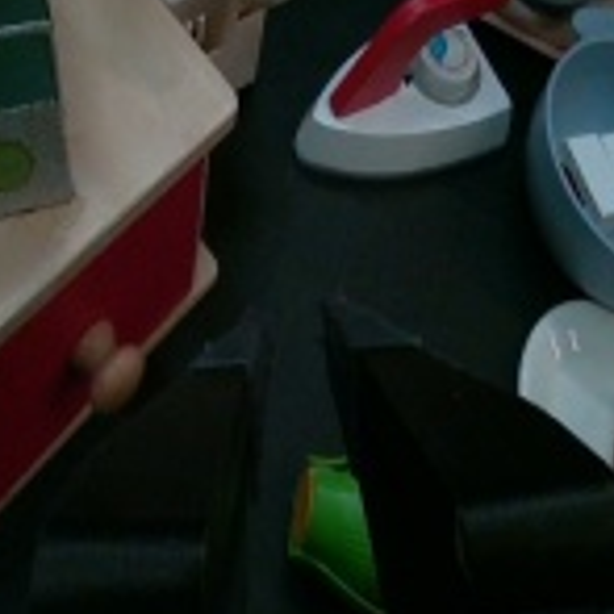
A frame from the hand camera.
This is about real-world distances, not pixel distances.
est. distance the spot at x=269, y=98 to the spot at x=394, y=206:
9.2 centimeters.
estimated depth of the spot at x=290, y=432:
33.6 centimeters.
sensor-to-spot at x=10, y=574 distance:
29.3 centimeters.
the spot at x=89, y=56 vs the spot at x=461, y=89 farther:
The spot at x=461, y=89.
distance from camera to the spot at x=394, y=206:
39.1 centimeters.
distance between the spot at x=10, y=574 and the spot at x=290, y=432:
13.7 centimeters.
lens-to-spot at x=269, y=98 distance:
39.8 centimeters.
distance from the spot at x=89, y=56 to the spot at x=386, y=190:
20.4 centimeters.
